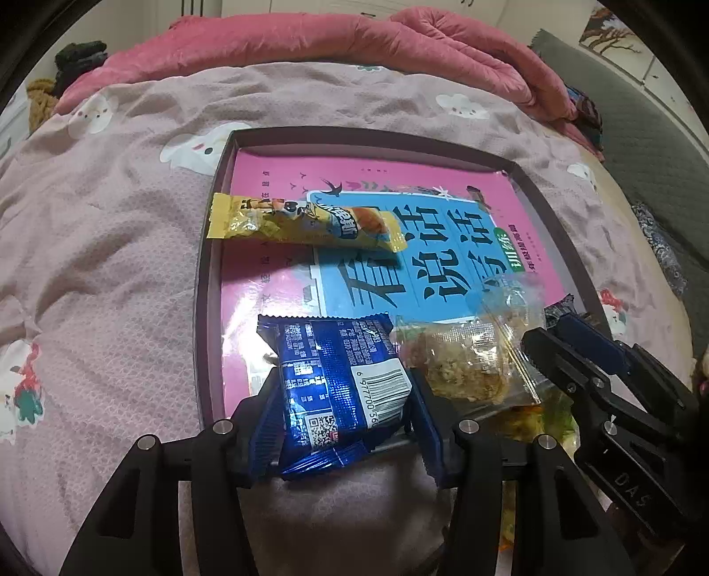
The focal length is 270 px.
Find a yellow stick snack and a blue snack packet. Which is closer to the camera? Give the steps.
Yellow stick snack: at (306, 224), depth ≈ 14.4 cm
Blue snack packet: at (337, 355), depth ≈ 10.6 cm
Compare the depths: 10.6 < 14.4
Closer to the camera: blue snack packet
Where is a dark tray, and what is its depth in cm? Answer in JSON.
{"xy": [206, 310], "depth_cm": 12.0}
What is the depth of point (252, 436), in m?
0.07
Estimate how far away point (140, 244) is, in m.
0.14
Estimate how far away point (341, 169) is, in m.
0.21
